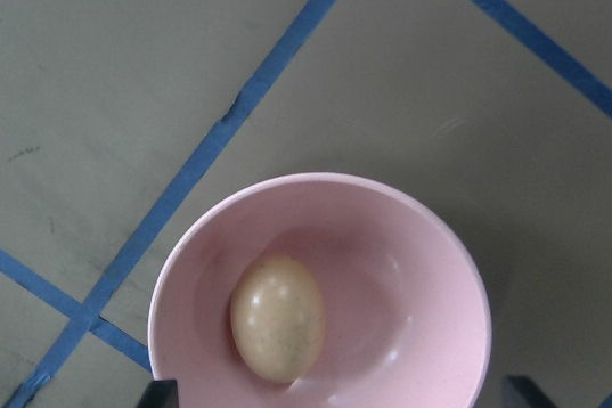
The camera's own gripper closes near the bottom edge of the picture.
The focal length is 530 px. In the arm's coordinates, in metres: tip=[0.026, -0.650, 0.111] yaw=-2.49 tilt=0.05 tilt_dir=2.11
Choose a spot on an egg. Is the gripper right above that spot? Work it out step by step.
Egg: at (277, 317)
Where the gripper would land: (322, 295)
Offset right in the picture ~ -0.021 m
Offset up in the picture ~ -0.006 m
Picture right, in the arm's axes = (cos(yaw), sin(yaw)) = (cos(-2.49), sin(-2.49)) = (-0.795, -0.606)
Picture up, in the arm's axes = (-sin(yaw), cos(yaw)) = (0.606, -0.795)
Move = offset right * picture right + offset up * picture up = -0.021 * (-0.795, -0.606) + (-0.006) * (0.606, -0.795) = (0.013, 0.017) m
New position = tip + move = (0.026, -0.650) + (0.013, 0.017) = (0.039, -0.633) m
Length of the move = sqrt(0.013**2 + 0.017**2) = 0.021 m
Lined up (within 0.02 m)? 0.021 >= 0.02, so no
